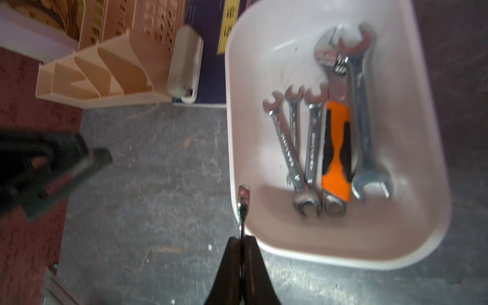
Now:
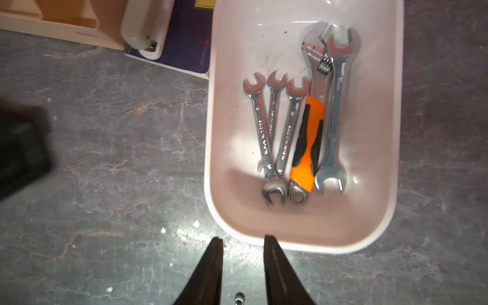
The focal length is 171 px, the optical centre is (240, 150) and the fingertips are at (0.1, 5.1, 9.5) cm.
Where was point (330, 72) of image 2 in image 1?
[347, 72]
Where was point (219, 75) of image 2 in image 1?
[238, 100]
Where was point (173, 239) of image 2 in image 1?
[218, 255]
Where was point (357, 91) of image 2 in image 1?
[383, 83]
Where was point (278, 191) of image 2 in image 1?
[310, 202]
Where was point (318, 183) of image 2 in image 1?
[357, 191]
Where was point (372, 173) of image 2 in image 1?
[419, 172]
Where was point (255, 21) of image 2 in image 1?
[267, 47]
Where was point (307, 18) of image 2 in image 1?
[315, 29]
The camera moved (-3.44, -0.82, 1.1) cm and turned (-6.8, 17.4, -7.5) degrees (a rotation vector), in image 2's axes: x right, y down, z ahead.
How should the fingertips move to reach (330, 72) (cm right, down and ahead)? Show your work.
Match in image 1: (347, 72)
Lens distortion: small
With the camera's turn undone = (347, 72) rotated by (6.8, -17.4, 7.5) degrees = (298, 69)
Parallax in x = 298 - 330 = -32 px
Pixels from centre = 298 - 240 = 58 px
Depth = (focal length * move right - pixels from centre * move ahead) / parallax = (171 * (-3.44) - 58 * 1.1) / (-32) = (-588.24 - 63.8) / (-32) = -652.04 / (-32) = 20.4 cm
Right of the camera ~ 10.6 cm
Down from the camera ~ -8.7 cm
Offset = (right, down, depth) - fingertips = (10.6, -8.7, 20.4) - (0.1, 5.1, 9.5) = (10.5, -13.8, 10.9) cm
If I closed now, would that point be between the fingertips? no
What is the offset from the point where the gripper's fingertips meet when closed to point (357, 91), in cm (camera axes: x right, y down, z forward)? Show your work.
Match in image 1: (383, 83)
Lens distortion: small
With the camera's turn undone = (383, 83) rotated by (6.8, -17.4, 7.5) degrees = (322, 87)
Parallax in x = 322 - 357 = -35 px
Pixels from centre = 322 - 240 = 82 px
Depth = (focal length * move right - pixels from centre * move ahead) / parallax = (171 * (-3.44) - 82 * 1.1) / (-35) = (-588.24 - 90.2) / (-35) = -678.44 / (-35) = 19.4 cm
Right of the camera ~ 13.2 cm
Down from the camera ~ -6.3 cm
Offset = (right, down, depth) - fingertips = (13.2, -6.3, 19.4) - (0.1, 5.1, 9.5) = (13.1, -11.4, 9.9) cm
If I closed now, would that point be between the fingertips? no
